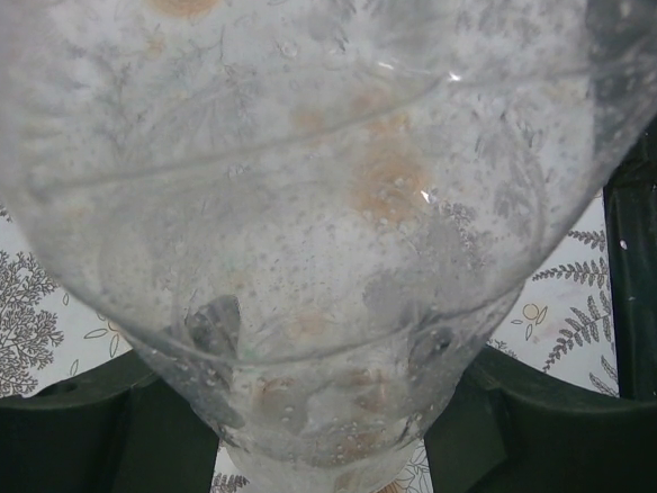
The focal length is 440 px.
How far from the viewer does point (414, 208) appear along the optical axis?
219 mm

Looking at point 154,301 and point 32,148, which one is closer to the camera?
point 154,301

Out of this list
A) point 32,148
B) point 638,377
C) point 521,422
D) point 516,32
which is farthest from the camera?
point 516,32

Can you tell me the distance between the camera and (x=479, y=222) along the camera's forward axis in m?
0.22

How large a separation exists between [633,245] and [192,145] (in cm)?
22.8

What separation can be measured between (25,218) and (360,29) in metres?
0.21

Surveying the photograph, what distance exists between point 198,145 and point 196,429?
0.16 metres

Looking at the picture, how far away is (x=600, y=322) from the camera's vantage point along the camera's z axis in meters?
0.20

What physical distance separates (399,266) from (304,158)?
0.07 m

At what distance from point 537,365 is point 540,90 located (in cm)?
14.9

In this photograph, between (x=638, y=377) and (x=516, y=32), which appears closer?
(x=638, y=377)

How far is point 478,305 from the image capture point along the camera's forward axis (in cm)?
20.6

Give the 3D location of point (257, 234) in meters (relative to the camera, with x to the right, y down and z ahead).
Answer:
(-0.034, -0.006, 0.213)

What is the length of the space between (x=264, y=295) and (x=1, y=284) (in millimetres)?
130

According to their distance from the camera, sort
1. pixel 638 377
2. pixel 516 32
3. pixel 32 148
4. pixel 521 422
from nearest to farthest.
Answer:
pixel 521 422
pixel 638 377
pixel 32 148
pixel 516 32

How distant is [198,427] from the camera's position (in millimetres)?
108

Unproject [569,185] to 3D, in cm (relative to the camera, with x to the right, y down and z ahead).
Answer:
(12.5, -3.2, 22.9)

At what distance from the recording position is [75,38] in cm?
25.2

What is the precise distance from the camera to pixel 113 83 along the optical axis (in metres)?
0.24

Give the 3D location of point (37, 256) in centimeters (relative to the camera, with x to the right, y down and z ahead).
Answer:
(-14.4, 0.5, 21.5)

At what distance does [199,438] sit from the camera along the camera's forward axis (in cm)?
10.9

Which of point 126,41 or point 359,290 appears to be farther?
point 126,41

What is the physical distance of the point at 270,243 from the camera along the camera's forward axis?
0.21 metres
